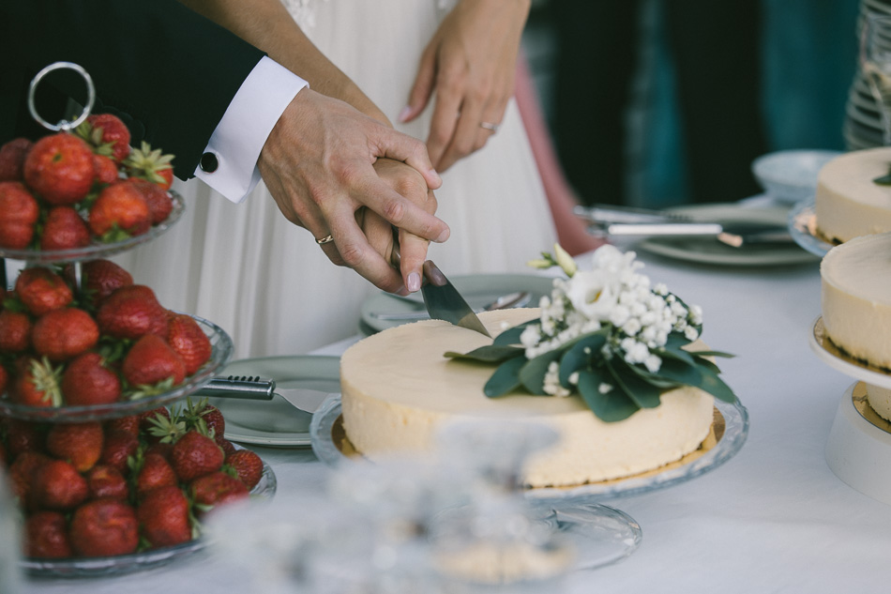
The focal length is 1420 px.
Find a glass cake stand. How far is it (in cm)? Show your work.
Location: (580, 499)
Opposite edges: (313, 450), (730, 458)
Apparent size = sqrt((730 - 313)**2 + (458 - 450)**2) = 417 px
True size ~ 27.7 cm
Depth = focal length * true size / apparent size = 1420 * 27.7 / 417 = 94.3 cm
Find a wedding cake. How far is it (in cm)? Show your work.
Location: (549, 375)
Opposite edges: (343, 389), (715, 367)
Apparent size = sqrt((715 - 343)**2 + (389 - 367)**2) = 373 px
True size ~ 24.1 cm
Depth = focal length * true size / apparent size = 1420 * 24.1 / 373 = 91.7 cm
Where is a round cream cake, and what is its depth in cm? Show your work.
Location: (453, 390)
Opposite edges: (340, 373), (698, 447)
Apparent size = sqrt((698 - 340)**2 + (447 - 373)**2) = 366 px
True size ~ 23.8 cm
Depth = focal length * true size / apparent size = 1420 * 23.8 / 366 = 92.3 cm
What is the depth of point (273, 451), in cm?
107.0
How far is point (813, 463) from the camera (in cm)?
106.4
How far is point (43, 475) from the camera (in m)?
0.870
